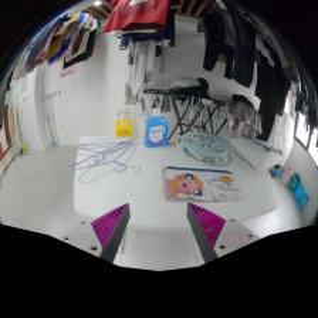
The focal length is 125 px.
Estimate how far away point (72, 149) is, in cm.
191.1
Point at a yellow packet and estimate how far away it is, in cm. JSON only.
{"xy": [124, 128], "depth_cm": 162.1}
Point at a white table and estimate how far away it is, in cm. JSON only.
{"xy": [157, 192], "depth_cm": 44.9}
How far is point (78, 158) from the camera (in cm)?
57.9
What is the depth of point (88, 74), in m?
1.33
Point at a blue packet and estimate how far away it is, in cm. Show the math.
Position in the image: (157, 131)
Edges: (156, 108), (156, 145)
Size in pixels = 145 - 108 = 37 px
True size ≈ 21.9 cm
Distance from the camera = focal length · true size / size in pixels = 125 · 21.9 / 37 = 74.0 cm
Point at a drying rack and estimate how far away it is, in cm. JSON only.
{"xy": [185, 118], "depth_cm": 174.5}
